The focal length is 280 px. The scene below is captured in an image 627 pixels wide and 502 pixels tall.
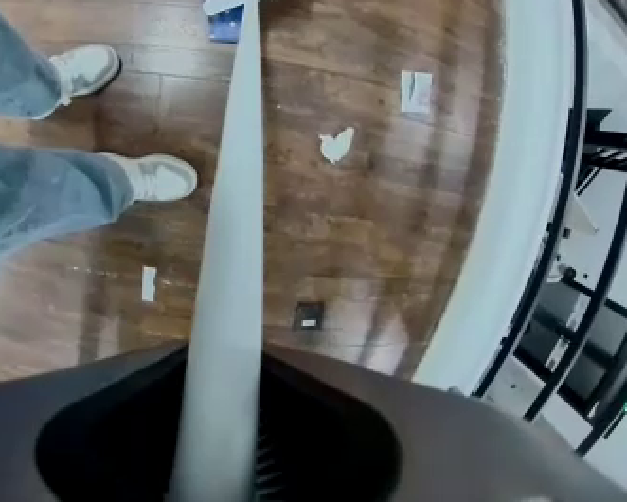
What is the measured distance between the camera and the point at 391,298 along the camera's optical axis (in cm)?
89.3

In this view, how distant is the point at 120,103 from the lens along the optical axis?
1.532 ft

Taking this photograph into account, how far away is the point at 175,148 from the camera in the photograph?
0.547m

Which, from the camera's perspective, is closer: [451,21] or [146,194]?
[146,194]

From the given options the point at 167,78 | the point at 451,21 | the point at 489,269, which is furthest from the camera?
the point at 489,269

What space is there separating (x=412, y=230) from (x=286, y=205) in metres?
0.371

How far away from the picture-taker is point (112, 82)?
44.3 centimetres

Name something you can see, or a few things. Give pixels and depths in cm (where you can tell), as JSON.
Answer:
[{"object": "flat scrap", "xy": [415, 91], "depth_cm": 67.1}, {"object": "handle", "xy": [233, 216]}, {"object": "crumpled paper", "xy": [336, 143], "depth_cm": 65.7}]

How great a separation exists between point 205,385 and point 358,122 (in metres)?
0.684

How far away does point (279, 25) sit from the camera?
0.512 m

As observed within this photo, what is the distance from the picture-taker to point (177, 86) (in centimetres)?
49.5

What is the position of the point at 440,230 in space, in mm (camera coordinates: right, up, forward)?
(375, 53, 854)

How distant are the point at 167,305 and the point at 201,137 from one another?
0.449 m

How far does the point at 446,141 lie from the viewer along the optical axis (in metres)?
0.751

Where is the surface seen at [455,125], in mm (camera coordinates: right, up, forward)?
(408, 325, 744)

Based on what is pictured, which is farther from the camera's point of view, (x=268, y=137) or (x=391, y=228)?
(x=391, y=228)

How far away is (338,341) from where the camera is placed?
90.1 centimetres
